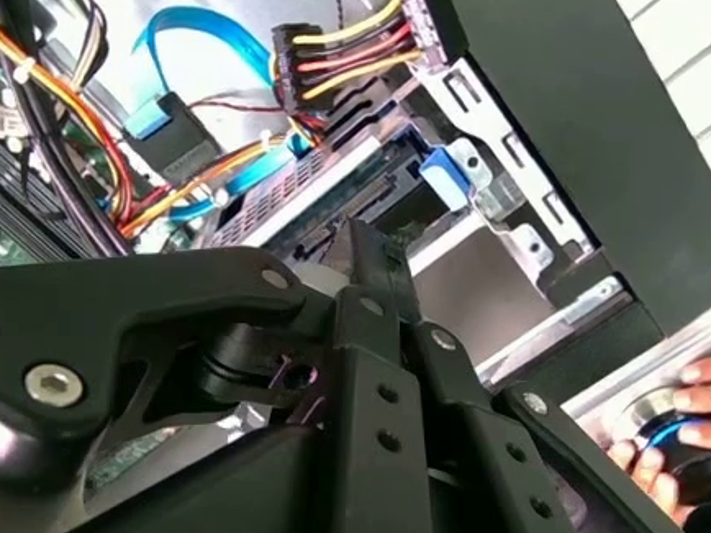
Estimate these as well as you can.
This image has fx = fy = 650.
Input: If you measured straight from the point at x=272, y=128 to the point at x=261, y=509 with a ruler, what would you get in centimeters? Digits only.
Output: 29.0
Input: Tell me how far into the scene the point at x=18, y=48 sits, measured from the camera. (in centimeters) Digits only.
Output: 22.4
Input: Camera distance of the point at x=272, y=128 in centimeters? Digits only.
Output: 34.2
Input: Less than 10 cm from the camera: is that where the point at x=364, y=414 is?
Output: Yes.
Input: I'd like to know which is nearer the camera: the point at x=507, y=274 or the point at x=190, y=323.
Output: point at x=190, y=323
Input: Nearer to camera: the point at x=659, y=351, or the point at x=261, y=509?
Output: point at x=261, y=509
